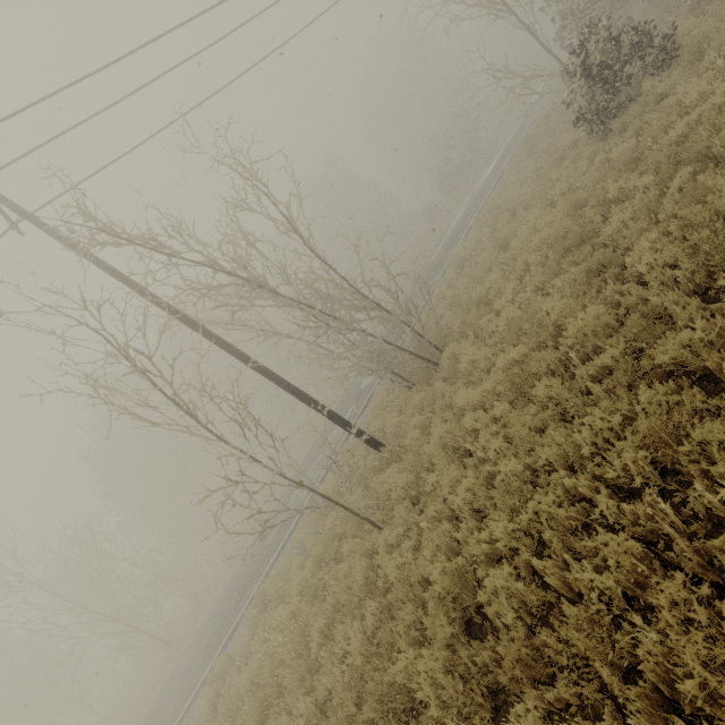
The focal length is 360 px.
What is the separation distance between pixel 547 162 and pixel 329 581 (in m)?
15.2

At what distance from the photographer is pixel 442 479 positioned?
22.6 feet

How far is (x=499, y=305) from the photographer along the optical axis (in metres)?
9.37

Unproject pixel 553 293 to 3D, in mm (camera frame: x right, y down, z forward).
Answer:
(4060, -1458, 7711)

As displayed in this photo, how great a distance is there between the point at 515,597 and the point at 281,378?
713 centimetres

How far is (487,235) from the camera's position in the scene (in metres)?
16.0

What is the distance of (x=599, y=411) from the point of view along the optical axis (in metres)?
4.45

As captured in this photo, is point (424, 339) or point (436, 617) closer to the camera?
point (436, 617)

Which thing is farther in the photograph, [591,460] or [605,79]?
[605,79]

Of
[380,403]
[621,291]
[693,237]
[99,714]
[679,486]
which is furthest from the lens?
[99,714]

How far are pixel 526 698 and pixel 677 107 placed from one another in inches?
432

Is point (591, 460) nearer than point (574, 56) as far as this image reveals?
Yes

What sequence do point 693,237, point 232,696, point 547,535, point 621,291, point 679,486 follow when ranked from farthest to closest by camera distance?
point 232,696 > point 621,291 > point 693,237 > point 547,535 > point 679,486

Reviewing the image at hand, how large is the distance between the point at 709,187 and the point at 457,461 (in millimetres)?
5773

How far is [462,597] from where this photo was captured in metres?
4.83

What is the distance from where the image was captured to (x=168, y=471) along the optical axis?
32750 mm

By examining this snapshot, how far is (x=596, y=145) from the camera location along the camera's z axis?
10.7 m

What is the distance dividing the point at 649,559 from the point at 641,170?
25.5 feet

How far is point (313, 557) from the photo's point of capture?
9.77 metres

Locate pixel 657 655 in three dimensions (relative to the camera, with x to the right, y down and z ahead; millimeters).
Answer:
(2418, 2400, 2971)

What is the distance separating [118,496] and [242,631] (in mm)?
24710
